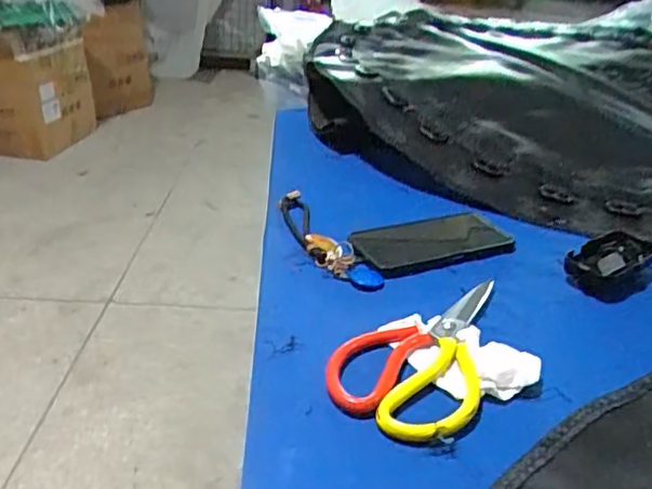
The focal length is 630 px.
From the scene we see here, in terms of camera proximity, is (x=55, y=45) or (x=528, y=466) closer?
(x=528, y=466)

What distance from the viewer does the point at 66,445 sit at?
4.318 feet

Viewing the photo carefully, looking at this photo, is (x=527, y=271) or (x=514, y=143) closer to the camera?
(x=527, y=271)

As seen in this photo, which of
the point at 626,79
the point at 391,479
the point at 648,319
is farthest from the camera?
the point at 626,79

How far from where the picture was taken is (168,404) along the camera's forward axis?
57.48 inches

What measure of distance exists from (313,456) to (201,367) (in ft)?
4.039

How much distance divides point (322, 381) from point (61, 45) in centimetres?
240.7

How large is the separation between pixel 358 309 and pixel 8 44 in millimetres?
2207

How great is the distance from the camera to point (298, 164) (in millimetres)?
961

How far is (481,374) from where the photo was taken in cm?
47.1

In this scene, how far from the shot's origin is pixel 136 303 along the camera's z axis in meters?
1.881

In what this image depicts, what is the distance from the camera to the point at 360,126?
856 mm

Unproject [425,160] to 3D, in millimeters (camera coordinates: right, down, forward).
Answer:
(133, -112, 845)

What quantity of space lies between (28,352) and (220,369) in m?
0.478

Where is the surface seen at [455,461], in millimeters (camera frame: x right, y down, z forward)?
(84, 141, 410)

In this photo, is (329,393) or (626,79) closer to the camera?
(329,393)

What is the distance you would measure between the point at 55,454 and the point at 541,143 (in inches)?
43.07

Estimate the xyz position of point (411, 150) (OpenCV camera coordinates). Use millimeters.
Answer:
(115, -126, 849)

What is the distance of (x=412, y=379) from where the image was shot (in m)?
0.464

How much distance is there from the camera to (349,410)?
43.9 cm

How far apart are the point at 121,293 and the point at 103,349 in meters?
0.329

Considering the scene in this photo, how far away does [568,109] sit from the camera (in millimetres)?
1022

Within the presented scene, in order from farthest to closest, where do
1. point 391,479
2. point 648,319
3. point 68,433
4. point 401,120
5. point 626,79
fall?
point 68,433, point 626,79, point 401,120, point 648,319, point 391,479
